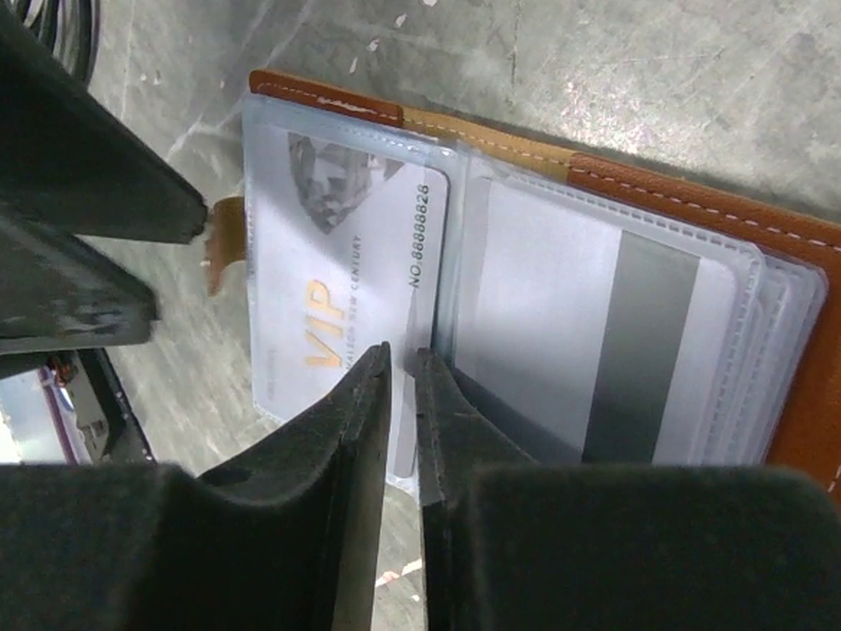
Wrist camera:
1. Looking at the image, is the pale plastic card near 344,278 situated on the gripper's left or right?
left
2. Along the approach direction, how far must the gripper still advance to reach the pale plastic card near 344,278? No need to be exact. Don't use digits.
seventeen millimetres
